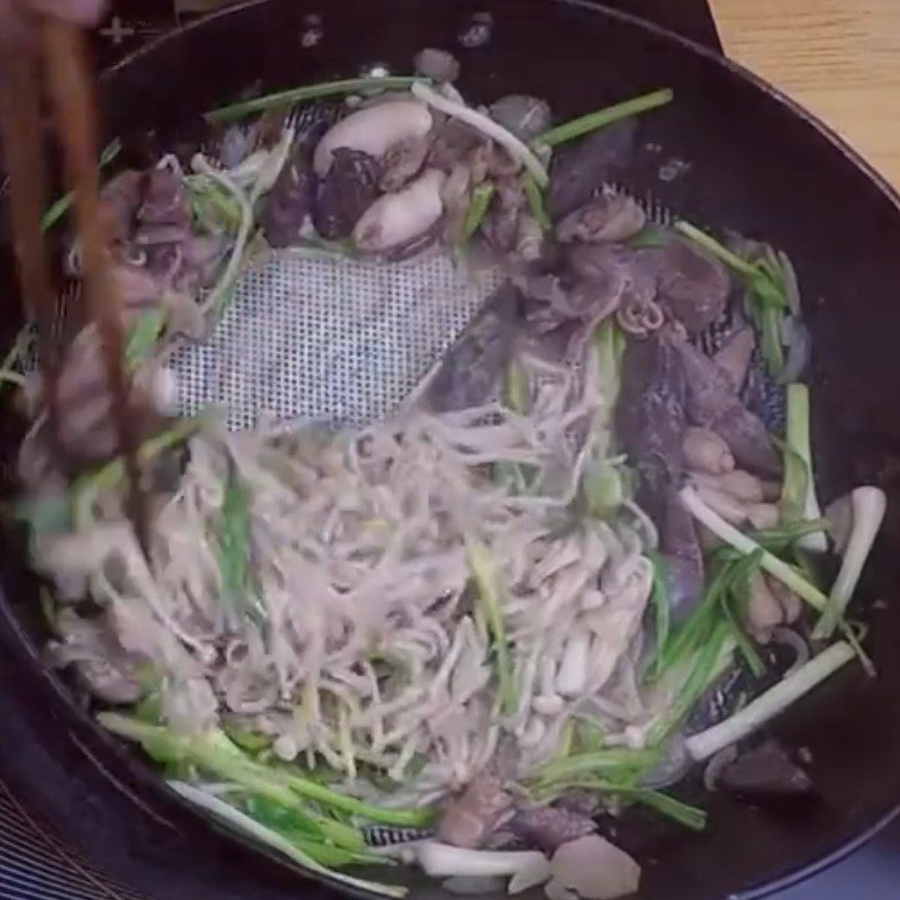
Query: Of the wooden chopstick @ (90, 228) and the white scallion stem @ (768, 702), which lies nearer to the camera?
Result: The wooden chopstick.
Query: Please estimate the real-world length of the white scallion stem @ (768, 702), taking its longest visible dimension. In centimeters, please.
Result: 6.9cm.
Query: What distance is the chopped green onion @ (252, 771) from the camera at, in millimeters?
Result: 929mm.
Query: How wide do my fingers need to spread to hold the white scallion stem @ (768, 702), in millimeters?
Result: 9mm.
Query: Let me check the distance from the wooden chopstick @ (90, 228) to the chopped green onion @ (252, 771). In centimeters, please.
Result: 25.9cm.
